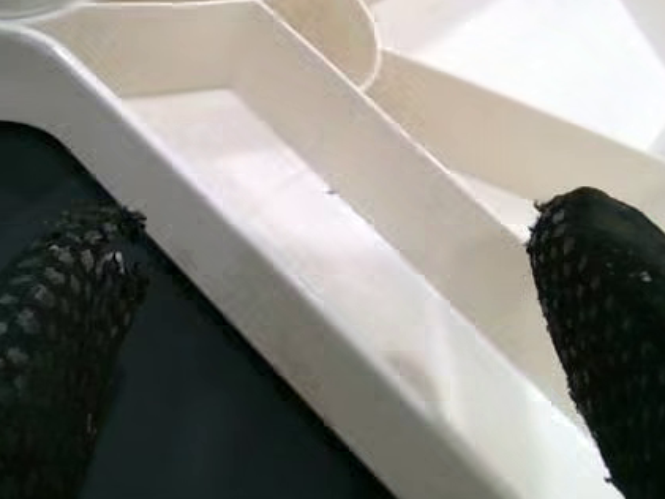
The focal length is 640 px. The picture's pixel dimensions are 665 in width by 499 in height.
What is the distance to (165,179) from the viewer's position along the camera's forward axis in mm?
125

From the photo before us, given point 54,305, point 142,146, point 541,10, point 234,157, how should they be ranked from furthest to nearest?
point 541,10 > point 234,157 > point 142,146 > point 54,305

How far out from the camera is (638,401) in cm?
7.6

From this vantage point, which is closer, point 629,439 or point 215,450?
point 629,439

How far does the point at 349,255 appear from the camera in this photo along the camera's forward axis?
0.172 meters

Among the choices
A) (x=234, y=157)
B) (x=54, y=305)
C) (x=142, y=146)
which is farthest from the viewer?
(x=234, y=157)

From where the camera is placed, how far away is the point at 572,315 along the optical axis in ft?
0.292

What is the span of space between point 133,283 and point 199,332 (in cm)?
5.5

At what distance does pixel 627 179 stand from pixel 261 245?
0.375ft

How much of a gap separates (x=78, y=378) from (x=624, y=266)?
6.5 cm

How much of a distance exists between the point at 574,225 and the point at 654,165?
10.8cm

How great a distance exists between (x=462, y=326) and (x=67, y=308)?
0.394 ft

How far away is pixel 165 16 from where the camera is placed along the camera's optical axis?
0.482 ft

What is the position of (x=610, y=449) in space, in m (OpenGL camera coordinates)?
(0.033, -0.023, -0.082)

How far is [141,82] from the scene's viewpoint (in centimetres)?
16.0

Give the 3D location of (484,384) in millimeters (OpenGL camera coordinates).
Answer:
(37, -33, -167)

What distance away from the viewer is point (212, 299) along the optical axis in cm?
14.0

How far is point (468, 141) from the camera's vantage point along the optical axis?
19.7 cm

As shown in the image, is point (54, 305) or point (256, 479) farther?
point (256, 479)

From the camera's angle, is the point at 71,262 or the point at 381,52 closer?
the point at 71,262

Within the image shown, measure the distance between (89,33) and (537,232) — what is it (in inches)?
4.06

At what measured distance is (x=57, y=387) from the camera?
0.069m

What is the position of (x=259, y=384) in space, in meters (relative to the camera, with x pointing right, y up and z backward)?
(-0.017, -0.030, -0.145)
